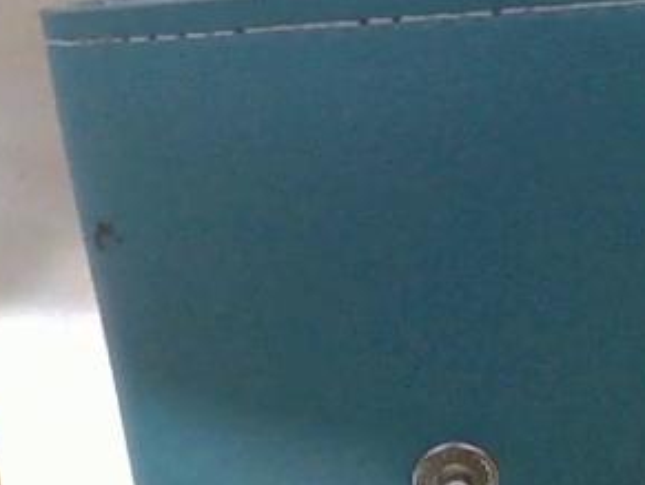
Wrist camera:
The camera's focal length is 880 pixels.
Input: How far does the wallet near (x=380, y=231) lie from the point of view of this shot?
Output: I'd estimate 8.4 centimeters.
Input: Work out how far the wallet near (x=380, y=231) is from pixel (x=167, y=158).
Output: That's roughly 2.1 centimeters.
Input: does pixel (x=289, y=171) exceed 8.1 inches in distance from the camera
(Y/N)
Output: N
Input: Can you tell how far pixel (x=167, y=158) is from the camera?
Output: The depth is 8.3 centimeters.
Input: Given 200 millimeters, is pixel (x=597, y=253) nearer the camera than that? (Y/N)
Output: Y
